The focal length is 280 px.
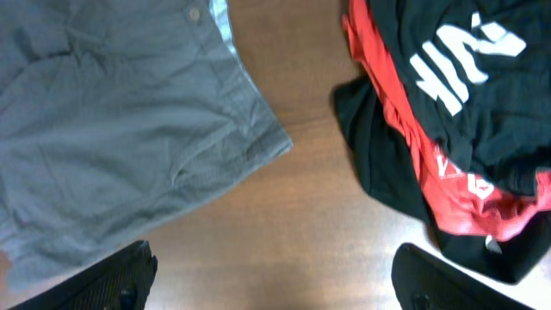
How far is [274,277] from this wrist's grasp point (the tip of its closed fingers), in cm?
33.8

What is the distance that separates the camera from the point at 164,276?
42.5 centimetres

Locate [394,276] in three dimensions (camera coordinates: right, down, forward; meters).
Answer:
(0.042, 0.042, 0.095)

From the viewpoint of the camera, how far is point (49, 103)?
0.443 metres

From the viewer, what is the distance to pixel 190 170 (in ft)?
1.314

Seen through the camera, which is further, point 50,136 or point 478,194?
point 50,136

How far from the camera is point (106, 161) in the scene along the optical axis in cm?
43.0

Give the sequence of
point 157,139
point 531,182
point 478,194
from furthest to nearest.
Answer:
point 157,139
point 478,194
point 531,182

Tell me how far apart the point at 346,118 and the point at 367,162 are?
0.208 feet

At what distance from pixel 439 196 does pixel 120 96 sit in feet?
1.531

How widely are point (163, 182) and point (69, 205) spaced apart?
0.548ft

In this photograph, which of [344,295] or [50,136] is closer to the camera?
[344,295]

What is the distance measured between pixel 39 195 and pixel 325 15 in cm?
52.3

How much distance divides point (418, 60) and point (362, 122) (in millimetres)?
96

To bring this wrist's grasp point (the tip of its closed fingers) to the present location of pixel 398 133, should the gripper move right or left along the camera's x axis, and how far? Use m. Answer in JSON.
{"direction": "right", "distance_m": 0.156}

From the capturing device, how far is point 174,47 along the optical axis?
41.2cm

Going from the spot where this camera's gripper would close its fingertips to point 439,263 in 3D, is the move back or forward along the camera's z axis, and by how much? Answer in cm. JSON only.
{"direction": "back", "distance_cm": 2.0}

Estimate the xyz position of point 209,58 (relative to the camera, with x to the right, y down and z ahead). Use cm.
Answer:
(-9.2, -14.0, 40.5)

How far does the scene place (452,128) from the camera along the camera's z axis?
0.329m

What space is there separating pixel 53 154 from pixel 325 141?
429 millimetres

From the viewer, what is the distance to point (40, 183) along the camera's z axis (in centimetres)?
44.7

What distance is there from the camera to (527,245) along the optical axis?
0.327 metres

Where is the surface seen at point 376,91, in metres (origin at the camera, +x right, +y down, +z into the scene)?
(0.133, -0.080, 0.356)

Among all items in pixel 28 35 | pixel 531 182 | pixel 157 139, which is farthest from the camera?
pixel 28 35

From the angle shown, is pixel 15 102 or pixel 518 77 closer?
pixel 518 77

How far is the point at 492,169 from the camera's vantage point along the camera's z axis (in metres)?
0.330

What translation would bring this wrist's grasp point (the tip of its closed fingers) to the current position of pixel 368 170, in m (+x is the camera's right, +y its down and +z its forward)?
(0.126, -0.014, 0.271)
